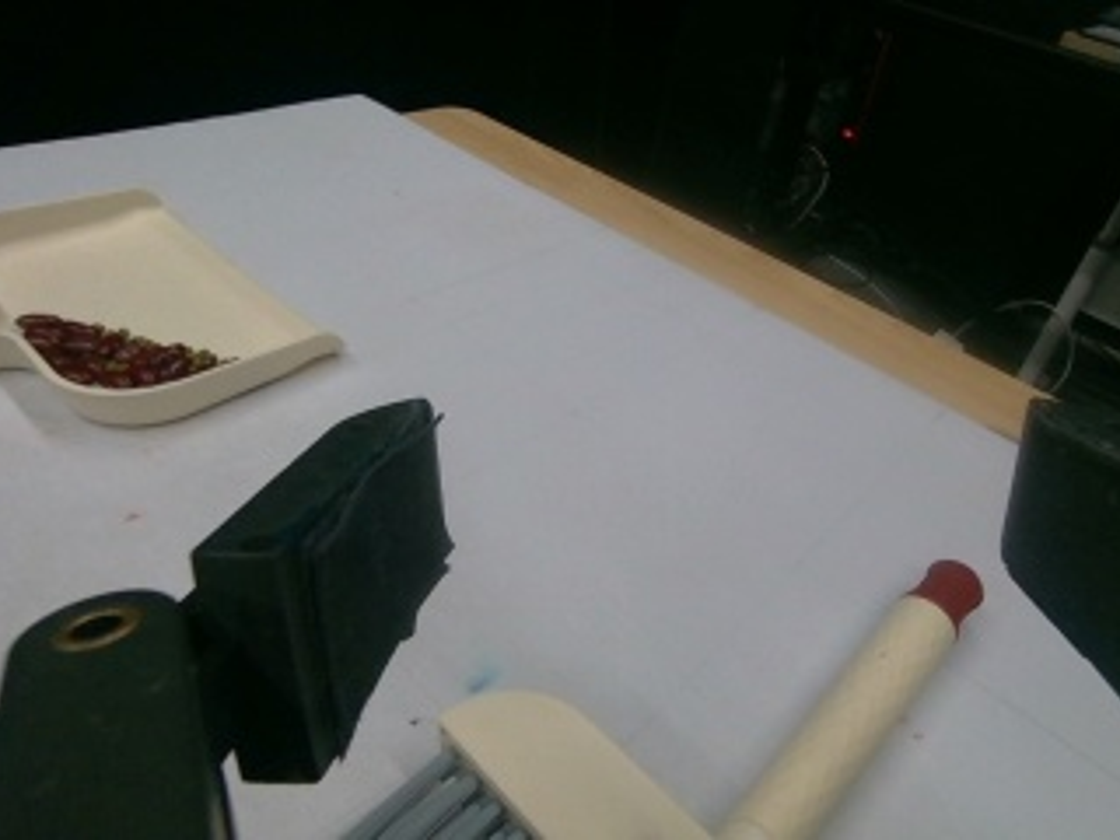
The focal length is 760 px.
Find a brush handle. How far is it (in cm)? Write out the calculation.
Position in the image: (820, 761)
Opposite edges: (829, 692), (885, 735)
Apparent size = √((885 - 829)² + (735 - 692)²) = 71 px
Real size ≈ 2.0 cm
Depth = focal length · real size / apparent size = 760 · 2.0 / 71 = 21.4 cm
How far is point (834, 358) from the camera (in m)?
0.41
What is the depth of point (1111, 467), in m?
0.08
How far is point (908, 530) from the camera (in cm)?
31.8
